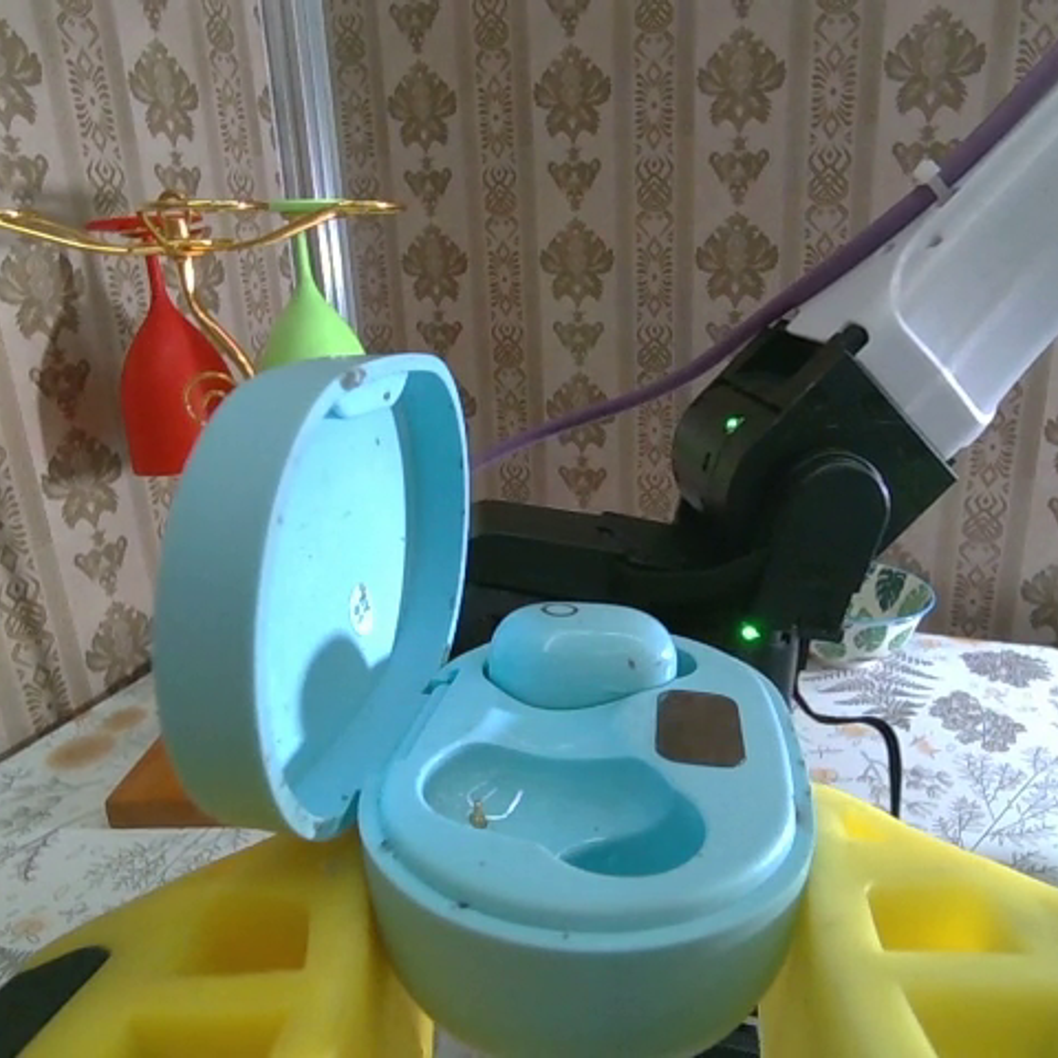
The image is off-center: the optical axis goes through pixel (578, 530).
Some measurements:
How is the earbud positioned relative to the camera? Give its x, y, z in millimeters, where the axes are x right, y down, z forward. (-2, 13, 90)
